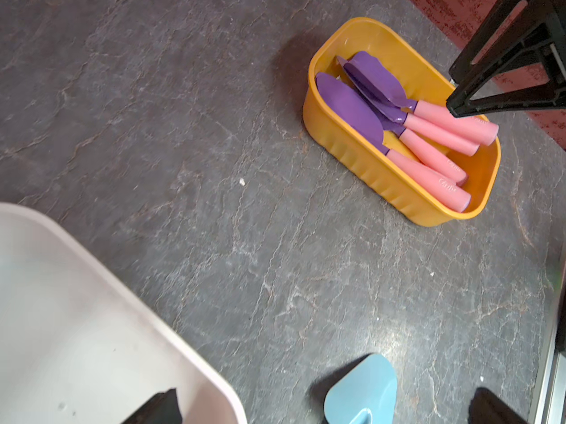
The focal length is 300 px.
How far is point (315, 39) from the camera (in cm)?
41.5
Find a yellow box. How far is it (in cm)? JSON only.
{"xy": [361, 34], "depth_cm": 37.4}
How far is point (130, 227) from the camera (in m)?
0.27
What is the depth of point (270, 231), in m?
0.32
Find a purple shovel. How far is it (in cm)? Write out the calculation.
Location: (382, 84)
Opposite edges: (347, 61), (491, 142)
Size in pixels = √((491 - 347)² + (142 - 61)²) = 165 px
Physical size ≈ 19.9 cm
Depth = focal length × physical size / size in pixels = 300 × 19.9 / 165 = 36.2 cm
